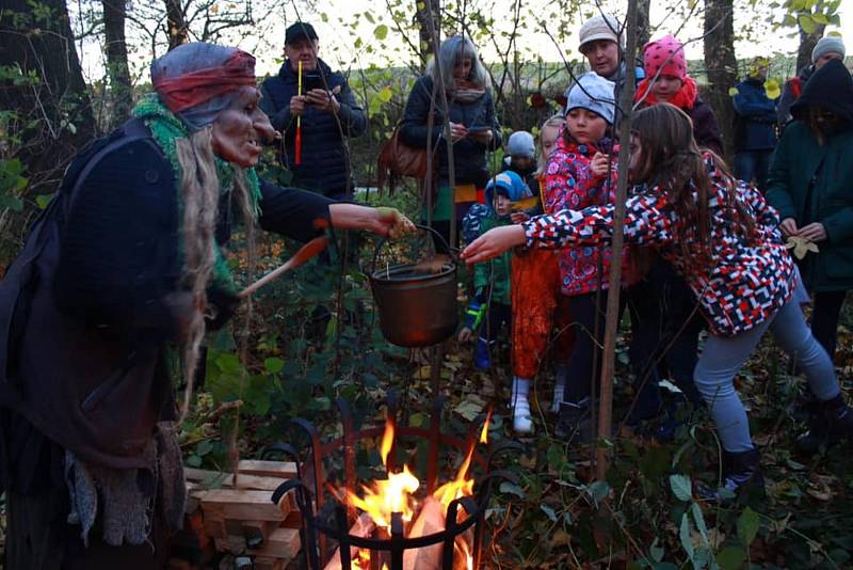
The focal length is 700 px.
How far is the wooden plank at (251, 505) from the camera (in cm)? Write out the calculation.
Edge pixels: (199, 502), (291, 507)
Actual span: about 31.5 cm
Span in pixels = sqrt((291 - 199)^2 + (507 - 502)^2) = 92 px
Depth = focal length * actual span / span in pixels = 700 * 31.5 / 92 = 239.7 cm
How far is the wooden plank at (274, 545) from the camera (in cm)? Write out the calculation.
Edge pixels: (253, 550), (299, 550)
Actual span: about 15.7 cm
Span in pixels = 299 - 253 = 46 px
Depth = focal length * actual span / span in pixels = 700 * 15.7 / 46 = 238.9 cm
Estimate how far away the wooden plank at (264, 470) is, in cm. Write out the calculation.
Edge pixels: (238, 467), (297, 470)
Actual span: about 22.3 cm
Span in pixels = sqrt((297 - 238)^2 + (470 - 467)^2) = 59 px
Depth = focal length * actual span / span in pixels = 700 * 22.3 / 59 = 264.6 cm
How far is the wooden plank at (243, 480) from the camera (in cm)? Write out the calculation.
Edge pixels: (184, 473), (282, 483)
Actual span: about 35.8 cm
Span in pixels = sqrt((282 - 184)^2 + (483 - 473)^2) = 99 px
Depth = focal length * actual span / span in pixels = 700 * 35.8 / 99 = 253.1 cm
